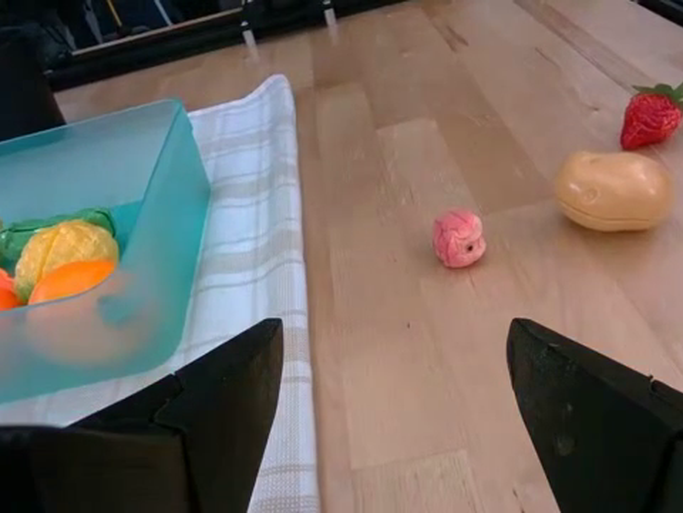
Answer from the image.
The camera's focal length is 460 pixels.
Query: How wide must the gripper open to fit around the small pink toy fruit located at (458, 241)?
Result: 26 mm
